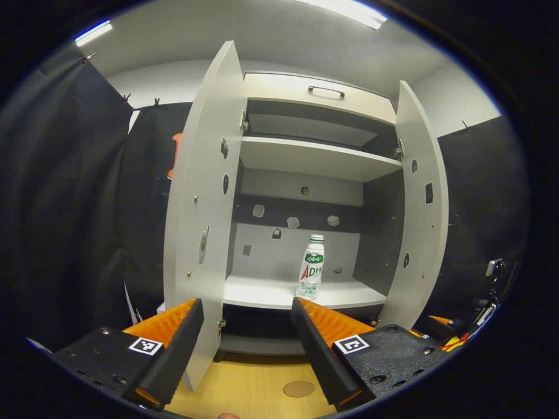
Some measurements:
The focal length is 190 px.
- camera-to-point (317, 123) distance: 587mm.
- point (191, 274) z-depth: 195mm.
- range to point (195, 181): 193mm.
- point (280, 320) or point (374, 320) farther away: Point (280, 320).
